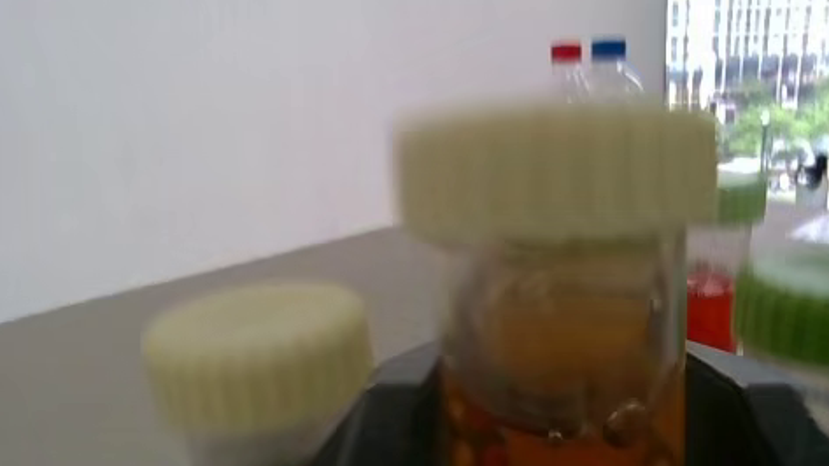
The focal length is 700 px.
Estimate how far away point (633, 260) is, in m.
0.07
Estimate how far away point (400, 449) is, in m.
0.07
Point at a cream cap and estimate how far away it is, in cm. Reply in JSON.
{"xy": [265, 358], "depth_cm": 10.4}
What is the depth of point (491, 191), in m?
0.07
